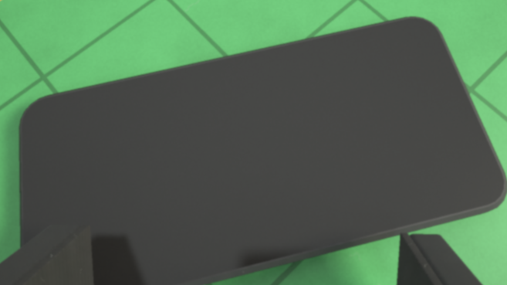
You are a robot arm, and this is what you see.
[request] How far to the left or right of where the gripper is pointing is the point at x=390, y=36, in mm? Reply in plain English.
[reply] The left-right offset of the point at x=390, y=36 with respect to the end effector is 49mm right.
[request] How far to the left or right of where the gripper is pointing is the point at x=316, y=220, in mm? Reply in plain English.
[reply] The left-right offset of the point at x=316, y=220 with respect to the end effector is 21mm right.
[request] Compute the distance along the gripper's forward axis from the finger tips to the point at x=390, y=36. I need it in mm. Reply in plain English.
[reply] The approach depth from the fingertips to the point at x=390, y=36 is about 47mm.
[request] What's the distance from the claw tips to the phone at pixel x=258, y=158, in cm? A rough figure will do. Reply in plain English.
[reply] The gap between the jaw tips and the phone at pixel x=258, y=158 is about 3cm.
